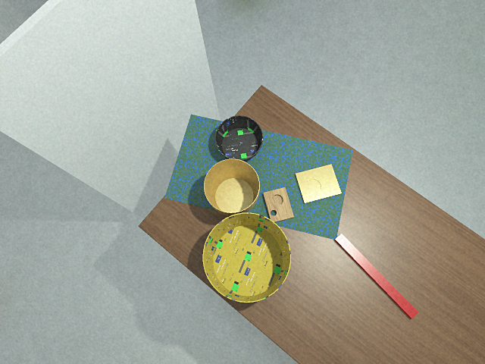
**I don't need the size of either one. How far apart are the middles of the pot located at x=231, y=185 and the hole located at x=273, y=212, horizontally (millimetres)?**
118

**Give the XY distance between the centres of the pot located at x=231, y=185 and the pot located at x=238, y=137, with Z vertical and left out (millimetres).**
155

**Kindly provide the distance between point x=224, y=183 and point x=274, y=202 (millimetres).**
150

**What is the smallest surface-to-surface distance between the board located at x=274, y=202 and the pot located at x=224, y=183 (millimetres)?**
23

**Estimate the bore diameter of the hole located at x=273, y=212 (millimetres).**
17

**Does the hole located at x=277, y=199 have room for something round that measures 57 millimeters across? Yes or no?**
no

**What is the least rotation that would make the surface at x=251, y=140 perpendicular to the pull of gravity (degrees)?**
1

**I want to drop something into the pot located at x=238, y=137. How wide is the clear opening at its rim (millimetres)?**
129

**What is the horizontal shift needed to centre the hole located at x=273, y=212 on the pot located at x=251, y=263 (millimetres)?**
143

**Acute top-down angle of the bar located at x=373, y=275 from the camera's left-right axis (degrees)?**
48

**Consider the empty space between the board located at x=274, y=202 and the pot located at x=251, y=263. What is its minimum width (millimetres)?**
21

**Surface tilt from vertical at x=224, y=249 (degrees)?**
90

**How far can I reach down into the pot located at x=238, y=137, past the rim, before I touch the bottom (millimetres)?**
52

